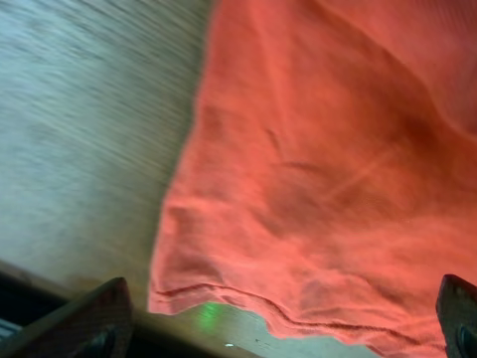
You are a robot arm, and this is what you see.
left/right + up/down from the gripper axis to the red cloth @ (393, 160)
Report lengths in inches. -> right by 1.3 and up by 1.4
How much more must the gripper move forward for its fingers to be level with the red cloth @ (393, 160) in inches? Digits only. -> 0.8
